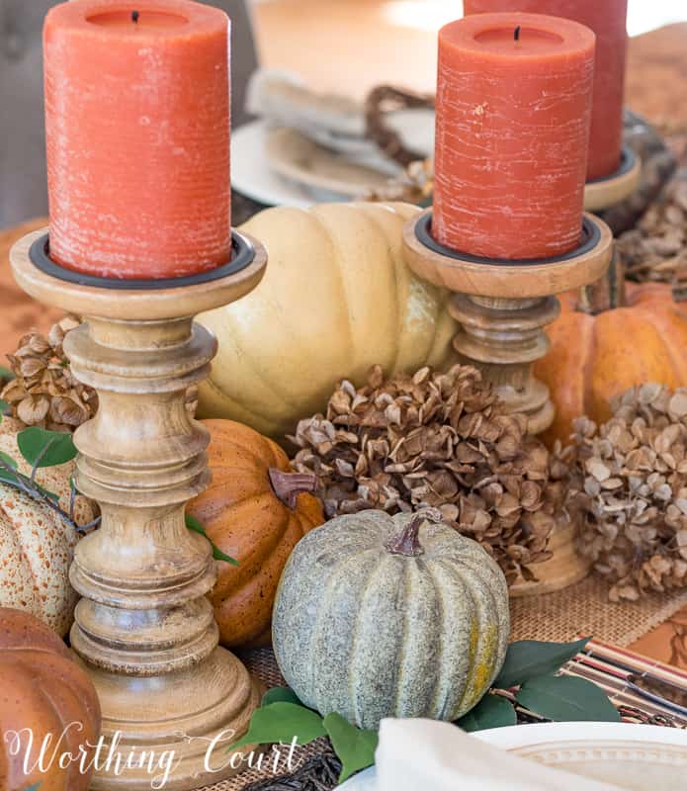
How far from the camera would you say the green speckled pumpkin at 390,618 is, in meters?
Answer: roughly 0.801 meters
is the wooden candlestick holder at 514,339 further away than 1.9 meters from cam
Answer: no
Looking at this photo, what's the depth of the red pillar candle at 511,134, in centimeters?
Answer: roughly 91.0 centimeters
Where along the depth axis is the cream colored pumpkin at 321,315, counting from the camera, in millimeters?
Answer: roughly 991 millimeters
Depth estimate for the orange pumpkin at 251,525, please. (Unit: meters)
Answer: roughly 0.895 meters
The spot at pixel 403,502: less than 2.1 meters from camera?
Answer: yes
